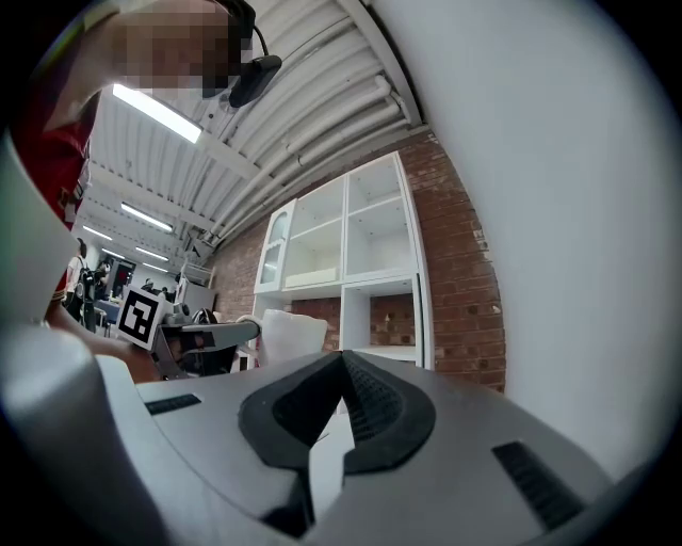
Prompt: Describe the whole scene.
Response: A fisheye view looks past a gripper with dark, ribbed fingers toward a white shelving unit against a red brick wall. A person in red is close by on the left, near a device carrying a black and white marker. Behind them is a large room with long ceiling lights, exposed pipes and a white ribbed ceiling.

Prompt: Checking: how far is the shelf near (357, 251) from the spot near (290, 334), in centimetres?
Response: 59.6 centimetres

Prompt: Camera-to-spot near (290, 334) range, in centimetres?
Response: 20.1 centimetres

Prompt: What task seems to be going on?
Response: Someone operating or testing grippers.

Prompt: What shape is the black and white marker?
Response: Square.

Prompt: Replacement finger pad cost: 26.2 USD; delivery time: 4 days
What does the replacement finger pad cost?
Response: The replacement finger pad costs 26.2 USD.

